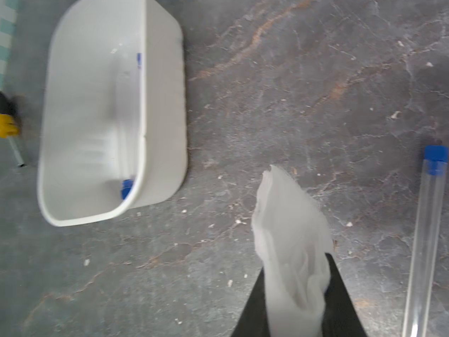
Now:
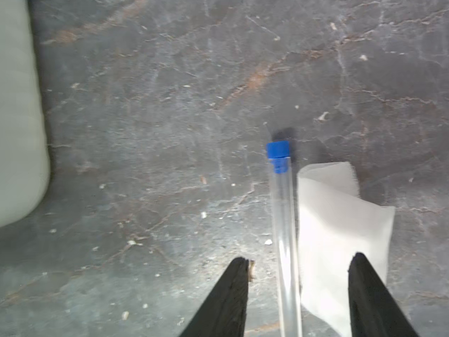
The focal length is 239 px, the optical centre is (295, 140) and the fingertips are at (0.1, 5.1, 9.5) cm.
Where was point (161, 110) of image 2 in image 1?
[264, 119]
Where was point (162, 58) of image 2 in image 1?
[266, 81]
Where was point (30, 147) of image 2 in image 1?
[178, 149]
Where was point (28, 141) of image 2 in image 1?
[177, 144]
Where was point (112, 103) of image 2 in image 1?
[230, 116]
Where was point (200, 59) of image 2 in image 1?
[294, 80]
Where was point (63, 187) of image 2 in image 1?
[193, 178]
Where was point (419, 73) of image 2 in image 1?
out of view
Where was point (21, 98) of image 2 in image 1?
[176, 114]
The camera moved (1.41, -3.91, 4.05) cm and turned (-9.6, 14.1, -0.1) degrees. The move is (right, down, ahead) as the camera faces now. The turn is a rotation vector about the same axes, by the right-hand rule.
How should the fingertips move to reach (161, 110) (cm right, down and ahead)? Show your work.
In image 1: (264, 119)
Lens distortion: small
With the camera's turn undone = (264, 119) rotated by (9.6, -14.1, 0.1) degrees = (199, 74)
Shift in x = 199 - 161 = 38 px
Pixels from centre = 199 - 295 = -96 px
Depth = (focal length * move right - pixels from centre * move ahead) / shift = (239 * 1.41 - (-96) * 4.05) / 38 = (336.99 - (-388.8)) / 38 = 725.79 / 38 = 19.1 cm
Right of the camera ~ -10.7 cm
Down from the camera ~ -2.2 cm
From the fingertips = (right, down, depth) - fingertips = (-10.7, -2.2, 19.1) - (0.1, 5.1, 9.5) = (-10.8, -7.3, 9.6) cm
Between the fingers? no
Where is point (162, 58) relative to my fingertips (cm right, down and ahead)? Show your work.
In image 1: (266, 81)
Lens distortion: small
With the camera's turn undone = (266, 81) rotated by (9.6, -14.1, 0.1) degrees = (199, 30)
Shift in x = 199 - 162 = 37 px
Pixels from centre = 199 - 295 = -96 px
Depth = (focal length * move right - pixels from centre * move ahead) / shift = (239 * 1.41 - (-96) * 4.05) / 37 = (336.99 - (-388.8)) / 37 = 725.79 / 37 = 19.6 cm
Right of the camera ~ -10.9 cm
Down from the camera ~ -6.3 cm
From the fingertips = (right, down, depth) - fingertips = (-10.9, -6.3, 19.6) - (0.1, 5.1, 9.5) = (-11.0, -11.4, 10.1) cm
Between the fingers? no
